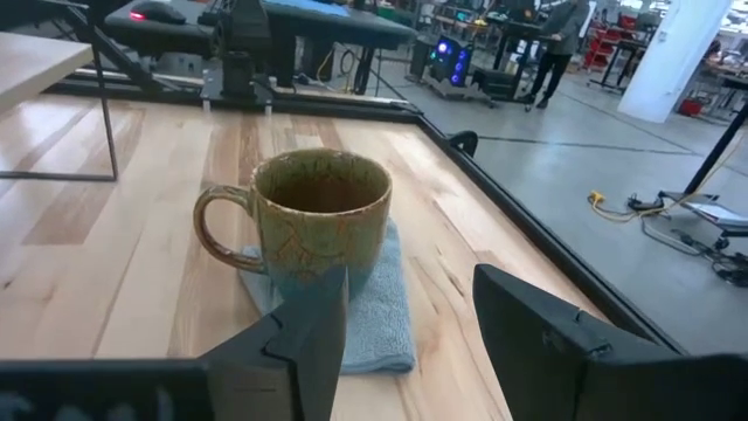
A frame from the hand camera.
**Question:** The mug on the left side of the tool?
**Answer:** yep

**Question:** Teleop check — nudging the hand 50 cm forward, would it still be short of the mug?
**Answer:** nope

